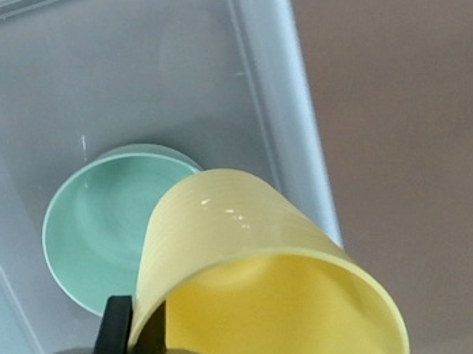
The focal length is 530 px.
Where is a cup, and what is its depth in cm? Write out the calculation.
Pixel: (97, 217)
Edge pixels: (66, 293), (146, 144)
Apparent size = √((146 − 66)² + (293 − 144)²) = 169 px
Actual size ≈ 11.0 cm
Depth = focal length × actual size ÷ apparent size = 530 × 11.0 ÷ 169 = 34.5 cm
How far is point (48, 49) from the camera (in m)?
0.326
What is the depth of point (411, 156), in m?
0.354
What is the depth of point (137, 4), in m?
0.315
